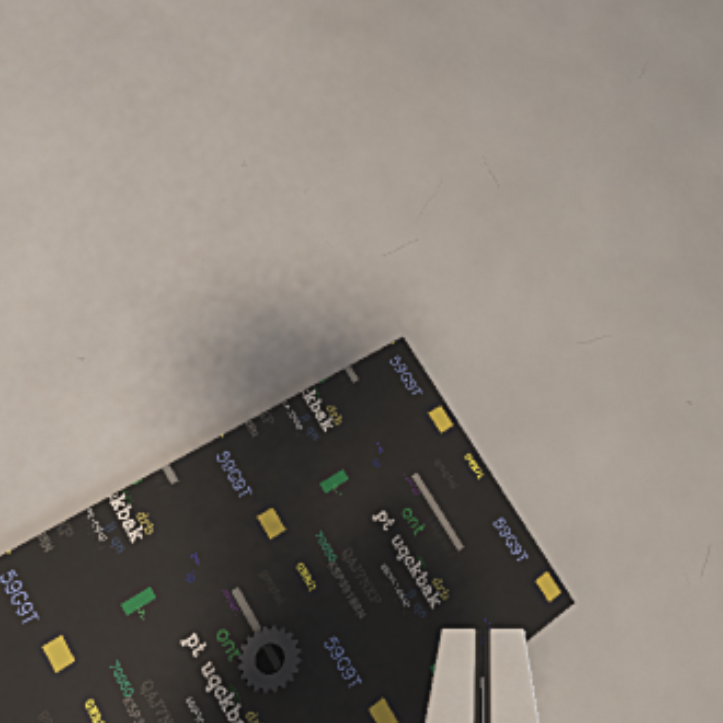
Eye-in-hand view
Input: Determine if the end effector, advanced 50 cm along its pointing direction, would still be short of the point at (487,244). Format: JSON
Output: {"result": false}
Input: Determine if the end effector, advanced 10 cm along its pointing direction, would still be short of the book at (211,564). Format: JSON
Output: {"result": true}
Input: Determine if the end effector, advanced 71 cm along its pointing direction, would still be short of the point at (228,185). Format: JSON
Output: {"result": false}
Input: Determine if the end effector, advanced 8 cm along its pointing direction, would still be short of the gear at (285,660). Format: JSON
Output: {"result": true}
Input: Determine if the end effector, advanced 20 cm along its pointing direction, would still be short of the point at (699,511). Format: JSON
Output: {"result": true}
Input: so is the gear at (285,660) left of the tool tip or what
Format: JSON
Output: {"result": true}
